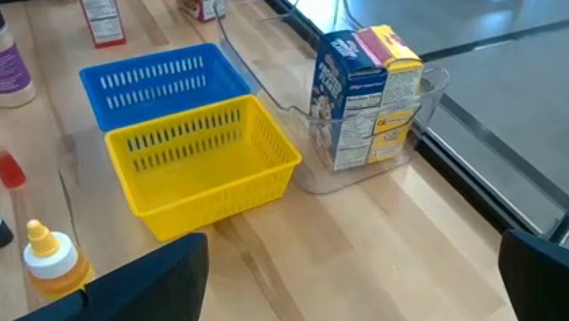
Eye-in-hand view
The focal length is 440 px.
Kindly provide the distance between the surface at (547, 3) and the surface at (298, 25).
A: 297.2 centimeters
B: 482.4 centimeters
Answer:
A
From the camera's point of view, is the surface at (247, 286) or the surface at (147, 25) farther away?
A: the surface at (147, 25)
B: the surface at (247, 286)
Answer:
A
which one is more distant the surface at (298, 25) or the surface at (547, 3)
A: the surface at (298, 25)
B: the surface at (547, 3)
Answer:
B
